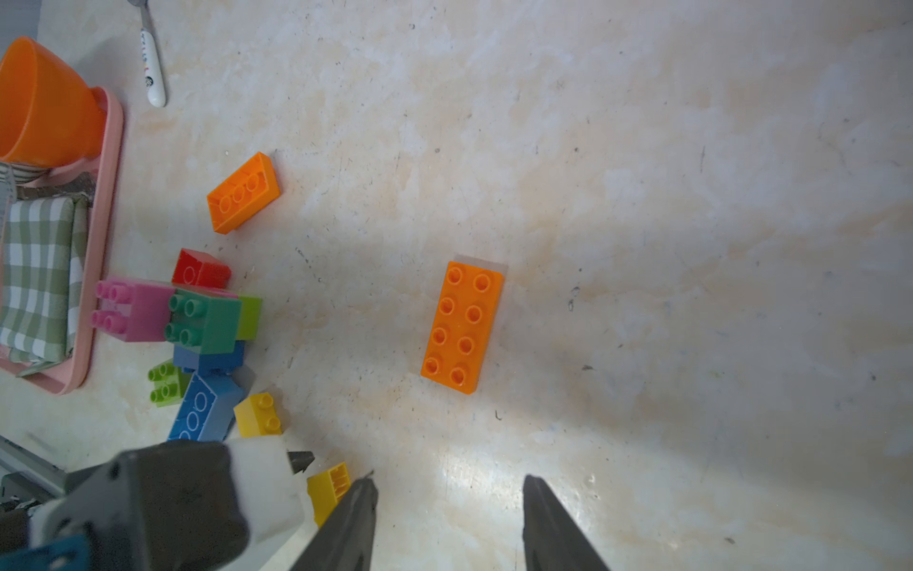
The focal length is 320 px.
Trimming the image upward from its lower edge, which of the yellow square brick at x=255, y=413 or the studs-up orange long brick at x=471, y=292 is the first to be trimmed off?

the yellow square brick

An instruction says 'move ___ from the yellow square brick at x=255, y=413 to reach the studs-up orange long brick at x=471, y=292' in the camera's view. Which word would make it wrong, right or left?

left

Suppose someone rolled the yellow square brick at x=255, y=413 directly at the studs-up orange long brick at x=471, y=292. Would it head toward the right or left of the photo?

right

